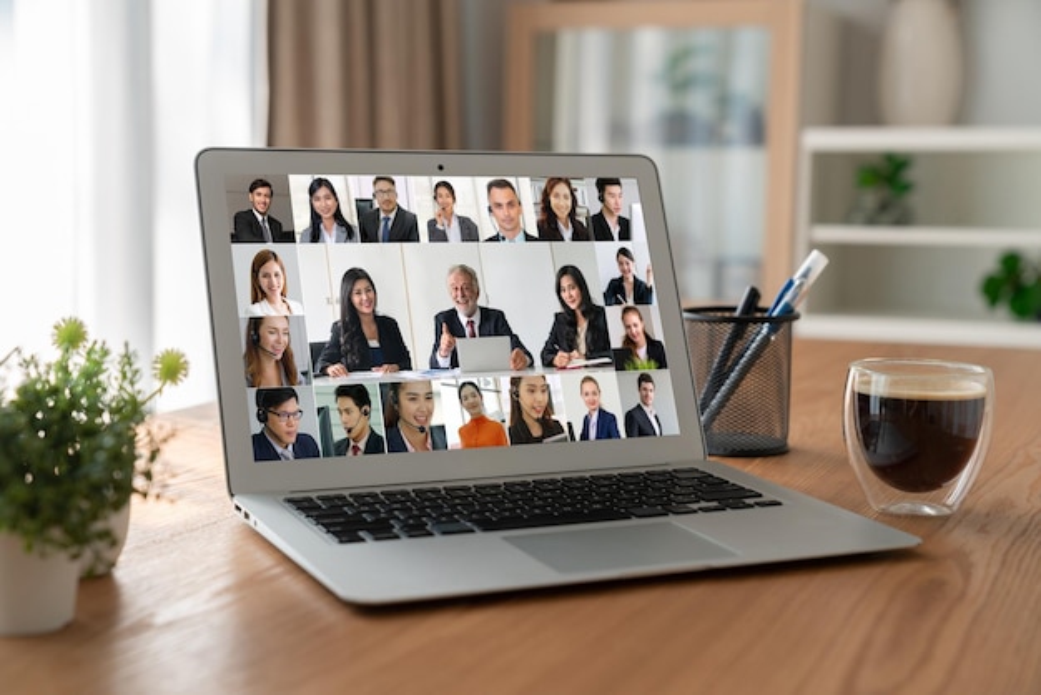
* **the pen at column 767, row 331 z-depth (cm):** 128.4
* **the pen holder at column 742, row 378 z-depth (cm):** 127.9
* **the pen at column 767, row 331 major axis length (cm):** 13.8
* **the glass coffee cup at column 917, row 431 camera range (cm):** 110.7
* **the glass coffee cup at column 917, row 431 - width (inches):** 3.4
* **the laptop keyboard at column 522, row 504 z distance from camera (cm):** 107.2
